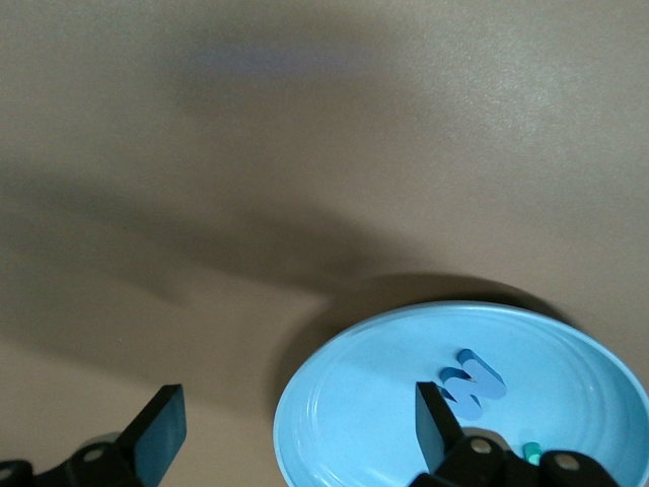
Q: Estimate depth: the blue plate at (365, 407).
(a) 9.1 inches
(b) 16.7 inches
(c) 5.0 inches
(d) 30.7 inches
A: (a) 9.1 inches
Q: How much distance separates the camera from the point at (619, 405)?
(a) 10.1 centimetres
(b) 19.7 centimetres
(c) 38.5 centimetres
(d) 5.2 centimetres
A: (b) 19.7 centimetres
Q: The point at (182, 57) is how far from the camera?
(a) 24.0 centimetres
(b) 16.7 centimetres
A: (b) 16.7 centimetres
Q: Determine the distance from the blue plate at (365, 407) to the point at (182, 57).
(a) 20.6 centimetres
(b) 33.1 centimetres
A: (a) 20.6 centimetres
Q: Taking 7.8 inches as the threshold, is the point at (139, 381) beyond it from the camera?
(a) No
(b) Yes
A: (b) Yes
